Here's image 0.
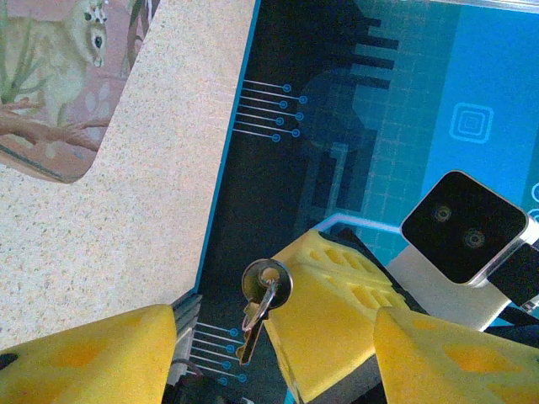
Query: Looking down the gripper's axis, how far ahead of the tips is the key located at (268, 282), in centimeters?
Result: 0.5
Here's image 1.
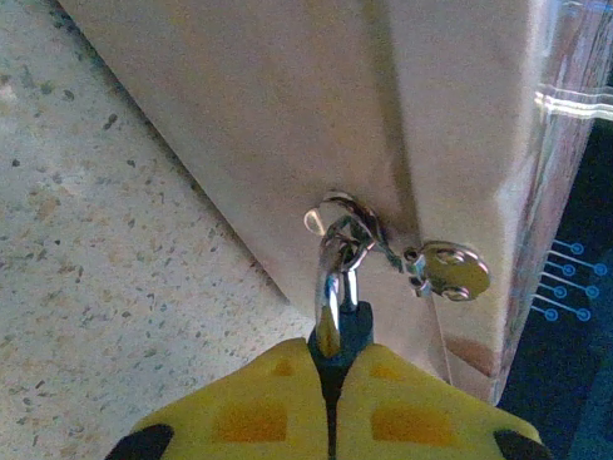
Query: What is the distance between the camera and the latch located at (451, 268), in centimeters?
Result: 8.6
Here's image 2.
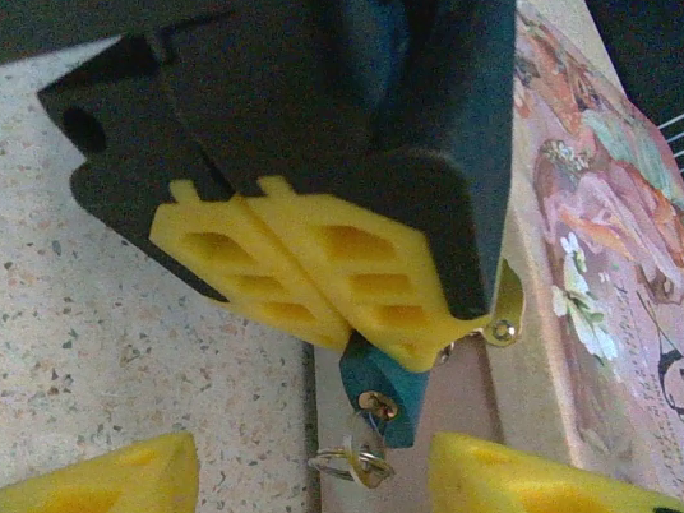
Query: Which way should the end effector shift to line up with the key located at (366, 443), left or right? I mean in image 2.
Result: right
